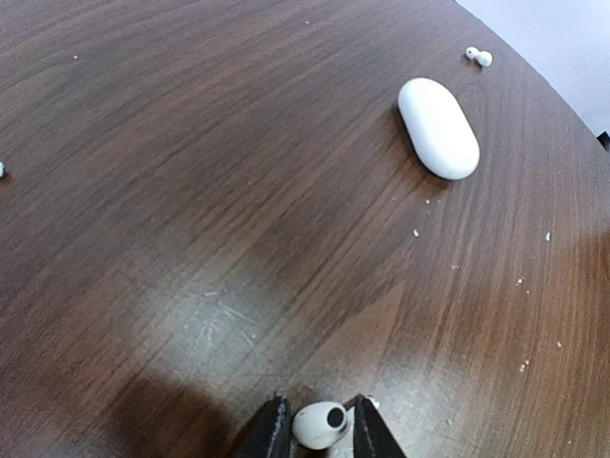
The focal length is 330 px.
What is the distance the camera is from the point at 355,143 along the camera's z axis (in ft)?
0.523

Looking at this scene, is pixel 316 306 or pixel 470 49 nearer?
pixel 316 306

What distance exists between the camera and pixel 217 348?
9.9 centimetres

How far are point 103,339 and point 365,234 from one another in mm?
105

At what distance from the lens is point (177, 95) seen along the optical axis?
5.42 inches

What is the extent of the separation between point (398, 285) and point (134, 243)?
0.333 ft

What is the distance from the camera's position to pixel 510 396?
0.407 feet

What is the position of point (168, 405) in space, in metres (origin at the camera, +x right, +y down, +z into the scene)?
(-0.042, 0.053, 0.086)

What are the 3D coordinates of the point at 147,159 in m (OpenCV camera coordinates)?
(-0.061, -0.027, 0.119)

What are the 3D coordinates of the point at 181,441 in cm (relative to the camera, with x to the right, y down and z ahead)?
(-3.8, 6.3, 8.2)

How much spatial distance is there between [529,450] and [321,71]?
0.766ft

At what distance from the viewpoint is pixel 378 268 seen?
5.18 inches

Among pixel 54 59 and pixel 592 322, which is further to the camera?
pixel 592 322

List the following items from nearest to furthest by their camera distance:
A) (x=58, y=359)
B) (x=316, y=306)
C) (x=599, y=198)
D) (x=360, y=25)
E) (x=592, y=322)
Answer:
(x=58, y=359)
(x=316, y=306)
(x=592, y=322)
(x=360, y=25)
(x=599, y=198)

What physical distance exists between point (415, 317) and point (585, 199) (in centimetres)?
27.1

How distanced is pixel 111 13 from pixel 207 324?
18.9 cm

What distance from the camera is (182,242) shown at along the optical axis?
0.361 ft

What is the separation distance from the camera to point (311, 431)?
0.294 ft

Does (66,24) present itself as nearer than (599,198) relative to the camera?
Yes

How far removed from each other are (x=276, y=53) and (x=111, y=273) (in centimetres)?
14.6

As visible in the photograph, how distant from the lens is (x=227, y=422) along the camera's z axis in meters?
0.089

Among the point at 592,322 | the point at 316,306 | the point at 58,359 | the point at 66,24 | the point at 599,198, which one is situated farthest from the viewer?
the point at 599,198

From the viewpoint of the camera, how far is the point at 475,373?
0.406 feet
